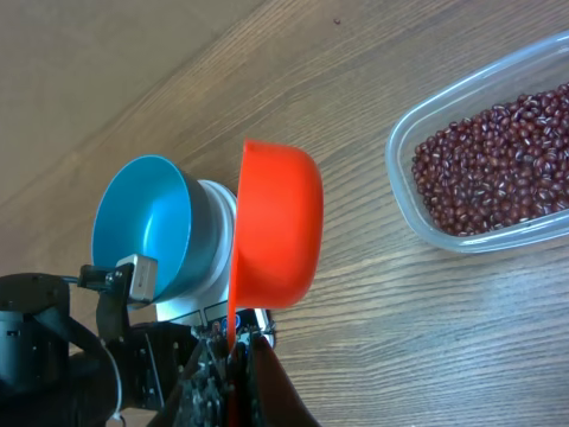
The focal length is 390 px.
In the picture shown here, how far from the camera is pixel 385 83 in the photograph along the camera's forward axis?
0.398m

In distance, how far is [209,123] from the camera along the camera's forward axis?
52.1 centimetres

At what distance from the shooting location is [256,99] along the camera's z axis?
1.590ft

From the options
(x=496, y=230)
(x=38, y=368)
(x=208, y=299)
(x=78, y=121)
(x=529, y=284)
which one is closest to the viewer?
(x=38, y=368)

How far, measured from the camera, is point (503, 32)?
1.151 ft

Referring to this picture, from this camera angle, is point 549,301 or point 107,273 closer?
point 549,301

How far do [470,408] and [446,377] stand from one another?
25 millimetres

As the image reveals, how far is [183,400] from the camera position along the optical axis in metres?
0.060

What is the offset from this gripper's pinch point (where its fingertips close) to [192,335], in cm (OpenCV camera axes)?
(-8.2, 8.6, 28.1)

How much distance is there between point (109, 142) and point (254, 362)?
664 millimetres

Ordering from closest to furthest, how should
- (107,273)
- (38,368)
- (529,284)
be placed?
(38,368)
(529,284)
(107,273)

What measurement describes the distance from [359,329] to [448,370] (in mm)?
77

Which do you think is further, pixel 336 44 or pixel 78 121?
pixel 78 121

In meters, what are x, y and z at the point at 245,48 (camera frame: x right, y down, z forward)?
(-0.053, -0.223, 0.514)

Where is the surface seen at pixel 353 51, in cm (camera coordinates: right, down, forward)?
(7.4, -17.5, 42.5)

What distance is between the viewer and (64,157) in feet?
2.354

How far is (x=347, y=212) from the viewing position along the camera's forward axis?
1.284ft

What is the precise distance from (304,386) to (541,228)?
0.247m

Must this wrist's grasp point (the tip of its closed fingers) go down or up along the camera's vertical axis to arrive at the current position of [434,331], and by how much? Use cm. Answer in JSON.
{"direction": "down", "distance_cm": 6.3}

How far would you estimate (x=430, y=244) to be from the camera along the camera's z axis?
0.346m

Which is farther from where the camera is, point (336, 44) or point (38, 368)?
point (336, 44)

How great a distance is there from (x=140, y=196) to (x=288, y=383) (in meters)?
0.432

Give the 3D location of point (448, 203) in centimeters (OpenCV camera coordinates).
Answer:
(12.0, -0.8, 29.8)

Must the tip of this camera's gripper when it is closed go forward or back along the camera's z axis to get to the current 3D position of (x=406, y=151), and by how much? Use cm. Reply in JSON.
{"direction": "forward", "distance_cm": 22.0}

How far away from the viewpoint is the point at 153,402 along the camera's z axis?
0.995ft

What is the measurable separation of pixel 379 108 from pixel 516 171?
0.151 m

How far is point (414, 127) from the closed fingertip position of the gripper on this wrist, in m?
0.259
